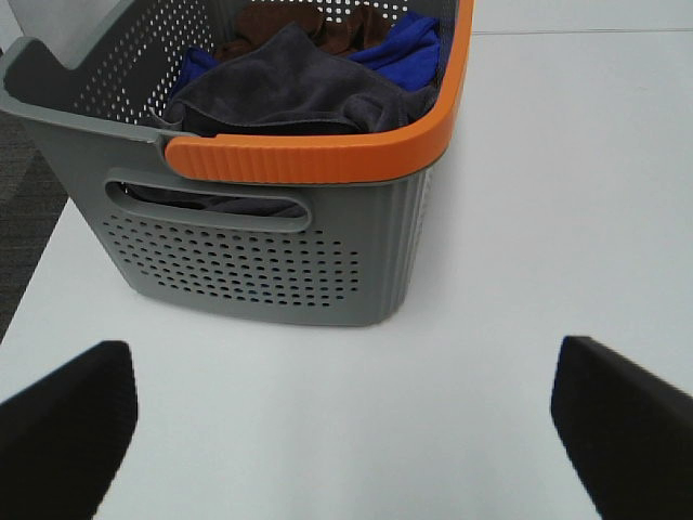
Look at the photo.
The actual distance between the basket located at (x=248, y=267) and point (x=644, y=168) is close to 40.3 cm.
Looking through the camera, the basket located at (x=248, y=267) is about 35.0 cm away.
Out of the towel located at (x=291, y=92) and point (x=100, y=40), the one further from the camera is the towel located at (x=291, y=92).
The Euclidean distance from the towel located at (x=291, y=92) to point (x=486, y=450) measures 36.7 cm.
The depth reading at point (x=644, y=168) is 52.3 cm.
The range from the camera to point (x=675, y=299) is 42.4 cm.
